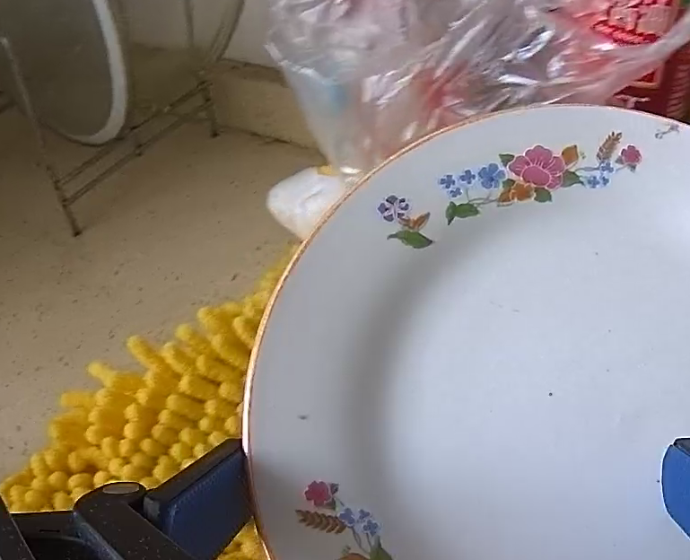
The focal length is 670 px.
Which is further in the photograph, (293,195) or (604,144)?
(293,195)

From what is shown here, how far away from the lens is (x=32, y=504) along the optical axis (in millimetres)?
214

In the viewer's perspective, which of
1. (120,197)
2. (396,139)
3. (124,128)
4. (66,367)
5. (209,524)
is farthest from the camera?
(120,197)

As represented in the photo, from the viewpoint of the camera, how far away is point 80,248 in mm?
358

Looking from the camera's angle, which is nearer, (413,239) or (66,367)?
(413,239)

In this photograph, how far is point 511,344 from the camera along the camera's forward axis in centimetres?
15.8

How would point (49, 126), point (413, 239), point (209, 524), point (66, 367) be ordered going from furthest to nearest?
point (49, 126) → point (66, 367) → point (413, 239) → point (209, 524)

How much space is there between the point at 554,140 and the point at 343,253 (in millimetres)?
64

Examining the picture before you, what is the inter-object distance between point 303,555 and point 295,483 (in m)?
0.016

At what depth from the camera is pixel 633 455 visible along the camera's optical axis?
0.468ft

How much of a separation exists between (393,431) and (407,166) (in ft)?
0.217

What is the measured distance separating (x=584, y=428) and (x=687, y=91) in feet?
0.580

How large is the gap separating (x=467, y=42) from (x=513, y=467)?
126 mm

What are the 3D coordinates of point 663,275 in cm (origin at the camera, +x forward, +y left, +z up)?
(16.1, -8.2, 0.1)

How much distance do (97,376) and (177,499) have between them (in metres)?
0.166

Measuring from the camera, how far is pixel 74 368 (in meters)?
0.296

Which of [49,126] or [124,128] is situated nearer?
[124,128]

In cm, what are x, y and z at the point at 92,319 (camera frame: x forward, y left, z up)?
(31.8, 12.6, -1.8)

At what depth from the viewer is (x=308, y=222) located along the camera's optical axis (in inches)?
11.80

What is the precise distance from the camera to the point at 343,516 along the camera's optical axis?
0.140m

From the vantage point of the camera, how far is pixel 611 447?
0.145 m

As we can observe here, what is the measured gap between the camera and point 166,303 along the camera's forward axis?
1.055 feet

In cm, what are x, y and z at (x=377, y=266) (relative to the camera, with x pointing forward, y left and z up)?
(16.4, -0.8, 0.3)
